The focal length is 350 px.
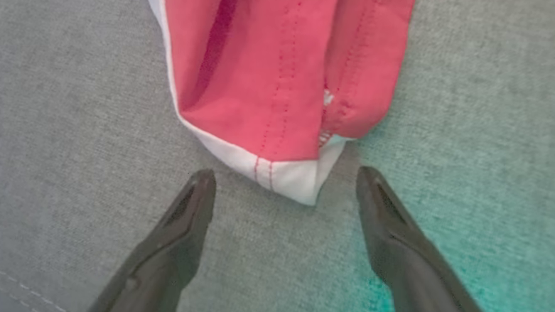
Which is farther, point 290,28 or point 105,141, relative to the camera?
point 105,141

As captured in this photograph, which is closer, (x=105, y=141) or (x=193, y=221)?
(x=193, y=221)

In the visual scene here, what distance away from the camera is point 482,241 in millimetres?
94

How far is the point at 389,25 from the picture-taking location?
113 millimetres

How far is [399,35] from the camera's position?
0.112m

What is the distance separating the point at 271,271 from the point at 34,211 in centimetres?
9.0

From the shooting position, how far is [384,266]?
81mm

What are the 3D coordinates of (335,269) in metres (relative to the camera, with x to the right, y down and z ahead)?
(0.017, 0.032, 0.100)

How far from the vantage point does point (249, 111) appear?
0.340ft

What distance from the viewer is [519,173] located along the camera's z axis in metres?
0.097

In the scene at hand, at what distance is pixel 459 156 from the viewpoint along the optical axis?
101 mm

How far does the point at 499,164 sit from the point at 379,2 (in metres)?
0.063

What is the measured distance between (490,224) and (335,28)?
72 mm

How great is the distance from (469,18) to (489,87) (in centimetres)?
2.7

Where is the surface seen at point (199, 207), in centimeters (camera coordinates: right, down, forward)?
(-2.0, 1.3, 9.0)

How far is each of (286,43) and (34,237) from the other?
0.362 feet

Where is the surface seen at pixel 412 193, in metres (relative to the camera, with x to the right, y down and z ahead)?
(0.039, 0.011, 0.101)

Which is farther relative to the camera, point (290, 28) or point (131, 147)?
point (131, 147)

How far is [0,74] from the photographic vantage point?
147mm

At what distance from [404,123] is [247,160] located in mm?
49

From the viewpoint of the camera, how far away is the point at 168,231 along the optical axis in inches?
3.23
